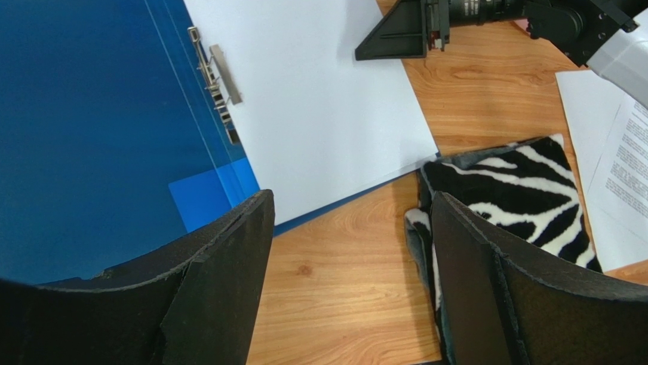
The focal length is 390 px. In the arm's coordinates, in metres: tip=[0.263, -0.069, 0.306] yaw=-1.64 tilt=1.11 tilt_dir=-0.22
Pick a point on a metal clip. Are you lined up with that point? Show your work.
Metal clip: pixel (220, 106)
Spot straight below the gripper: (277, 223)
Gap right in the image ≈ -0.070 m
Gap up in the image ≈ 0.125 m
Image right, in the arm's axes = (cos(yaw), sin(yaw)) = (cos(-1.64), sin(-1.64)) = (-0.069, -0.998)
Image up, in the arm's axes = (-sin(yaw), cos(yaw)) = (0.998, -0.069)
Move = gap right × image right + gap up × image up = -0.070 × (-0.069, -0.998) + 0.125 × (0.998, -0.069) = (0.130, 0.061) m
New position = tip + move = (0.263, -0.069) + (0.130, 0.061) = (0.393, -0.008) m
Length of the move = √(0.130² + 0.061²) = 0.144 m
Lined up (within 0.02 m)? 0.144 ≥ 0.02, so no
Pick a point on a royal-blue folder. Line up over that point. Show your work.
Royal-blue folder: pixel (108, 166)
Spot straight below the gripper: (277, 223)
Gap right in the image ≈ -0.172 m
Gap up in the image ≈ 0.052 m
Image right, in the arm's axes = (cos(yaw), sin(yaw)) = (cos(-1.64), sin(-1.64)) = (-0.069, -0.998)
Image up, in the arm's axes = (-sin(yaw), cos(yaw)) = (0.998, -0.069)
Move = gap right × image right + gap up × image up = -0.172 × (-0.069, -0.998) + 0.052 × (0.998, -0.069) = (0.064, 0.168) m
New position = tip + move = (0.263, -0.069) + (0.064, 0.168) = (0.327, 0.099) m
Length of the move = √(0.064² + 0.168²) = 0.180 m
Lined up to begin with (within 0.02 m)? 0.180 ≥ 0.02, so no
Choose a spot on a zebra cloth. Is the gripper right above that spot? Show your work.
Zebra cloth: pixel (509, 180)
Spot straight below the gripper: (277, 223)
Gap right in the image ≈ 0.273 m
Gap up in the image ≈ 0.056 m
Image right, in the arm's axes = (cos(yaw), sin(yaw)) = (cos(-1.64), sin(-1.64)) = (-0.069, -0.998)
Image up, in the arm's axes = (-sin(yaw), cos(yaw)) = (0.998, -0.069)
Move = gap right × image right + gap up × image up = 0.273 × (-0.069, -0.998) + 0.056 × (0.998, -0.069) = (0.037, -0.276) m
New position = tip + move = (0.263, -0.069) + (0.037, -0.276) = (0.300, -0.345) m
Length of the move = √(0.037² + (-0.276)²) = 0.278 m
Lined up (within 0.02 m)? 0.278 ≥ 0.02, so no
